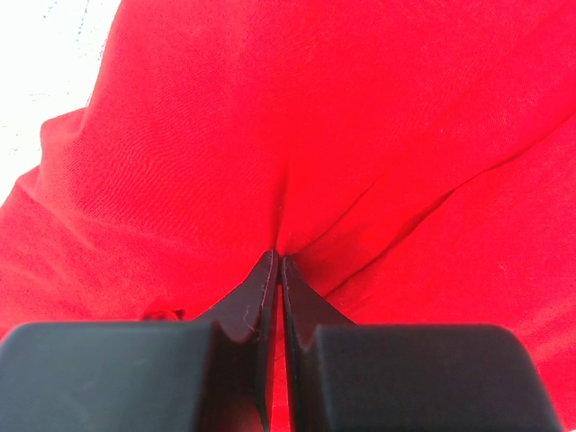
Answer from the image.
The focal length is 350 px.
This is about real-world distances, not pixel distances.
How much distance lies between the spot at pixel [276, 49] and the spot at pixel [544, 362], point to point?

16 cm

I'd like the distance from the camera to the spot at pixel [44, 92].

15 cm

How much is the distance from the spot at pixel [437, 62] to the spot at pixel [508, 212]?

6 cm

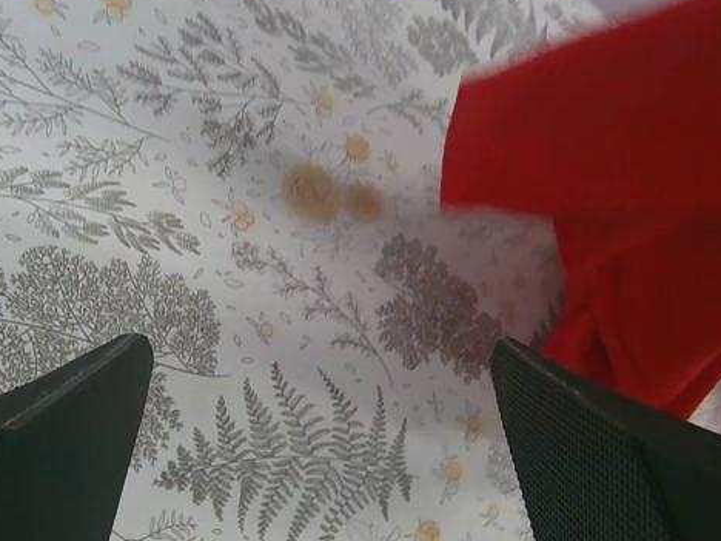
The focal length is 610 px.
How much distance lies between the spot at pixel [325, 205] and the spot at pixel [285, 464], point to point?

16 cm

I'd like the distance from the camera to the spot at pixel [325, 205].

38 cm

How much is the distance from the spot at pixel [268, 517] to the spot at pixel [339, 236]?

17 cm

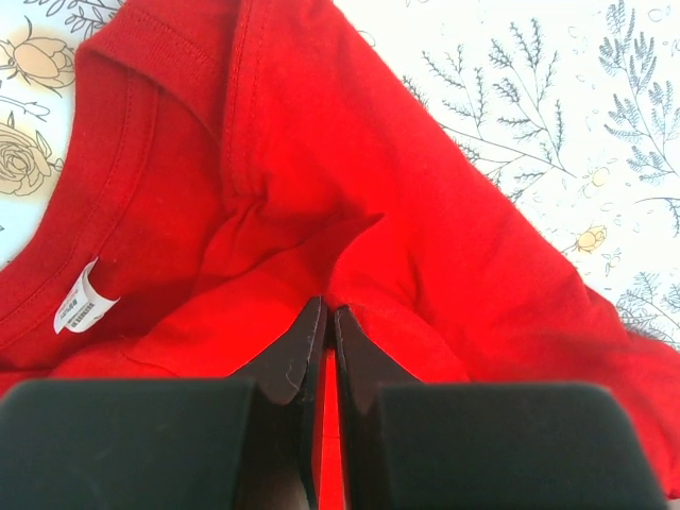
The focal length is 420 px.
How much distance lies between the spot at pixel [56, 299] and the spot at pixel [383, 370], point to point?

15 cm

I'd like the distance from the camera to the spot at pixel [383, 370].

8 cm

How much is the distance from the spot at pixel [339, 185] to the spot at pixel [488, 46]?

9 cm

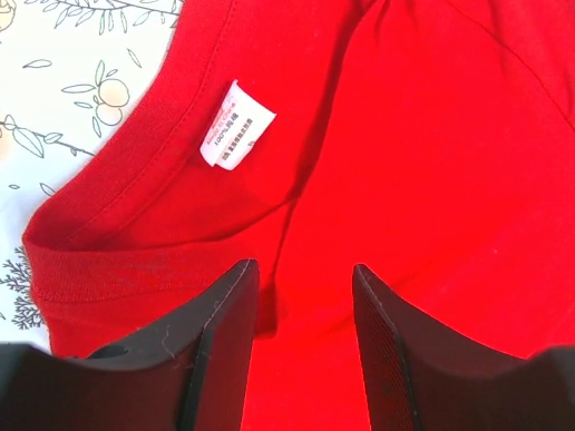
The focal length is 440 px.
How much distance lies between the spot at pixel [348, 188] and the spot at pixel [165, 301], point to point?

9 cm

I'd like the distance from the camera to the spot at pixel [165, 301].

18 cm

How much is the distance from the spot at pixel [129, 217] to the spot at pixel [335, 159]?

8 cm

